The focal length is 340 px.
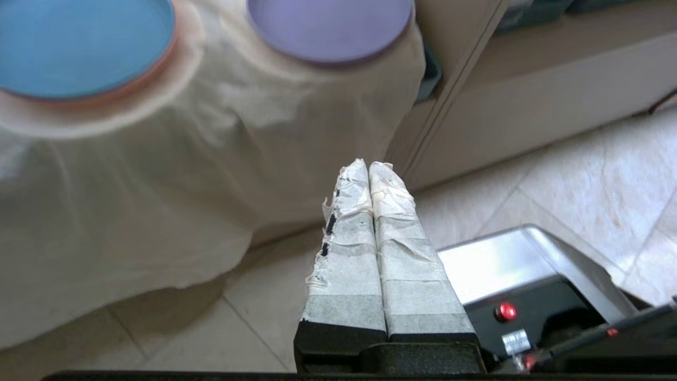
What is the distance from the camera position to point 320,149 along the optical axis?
0.45m

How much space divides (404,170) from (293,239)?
30.6 cm

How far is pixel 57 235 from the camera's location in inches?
13.94

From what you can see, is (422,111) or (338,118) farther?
(422,111)

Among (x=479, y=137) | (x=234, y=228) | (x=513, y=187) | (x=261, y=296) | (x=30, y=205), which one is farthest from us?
(x=513, y=187)

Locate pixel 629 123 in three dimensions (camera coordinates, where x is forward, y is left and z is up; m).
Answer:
(1.026, -0.875, 0.219)

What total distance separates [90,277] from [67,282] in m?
0.02

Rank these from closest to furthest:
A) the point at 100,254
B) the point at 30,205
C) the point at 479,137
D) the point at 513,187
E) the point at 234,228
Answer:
the point at 30,205
the point at 100,254
the point at 234,228
the point at 479,137
the point at 513,187

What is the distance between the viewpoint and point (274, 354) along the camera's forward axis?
0.71 m

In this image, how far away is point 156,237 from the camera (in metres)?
0.41

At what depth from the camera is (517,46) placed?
1.754ft

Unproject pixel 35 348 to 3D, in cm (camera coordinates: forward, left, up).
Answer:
(69.1, 61.5, -31.0)

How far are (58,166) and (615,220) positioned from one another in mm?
1161

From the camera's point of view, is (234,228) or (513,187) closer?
(234,228)

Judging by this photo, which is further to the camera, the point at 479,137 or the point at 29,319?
the point at 479,137

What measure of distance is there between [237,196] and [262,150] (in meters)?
0.08

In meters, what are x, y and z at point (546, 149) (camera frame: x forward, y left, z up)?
(0.971, -0.588, 0.132)

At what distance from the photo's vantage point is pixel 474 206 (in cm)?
88.6

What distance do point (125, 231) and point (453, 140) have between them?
0.53m

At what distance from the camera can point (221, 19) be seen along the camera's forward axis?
15.84 inches

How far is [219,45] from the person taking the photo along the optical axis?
0.39 meters

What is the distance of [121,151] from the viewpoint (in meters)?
0.34

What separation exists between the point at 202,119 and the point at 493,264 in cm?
49.0
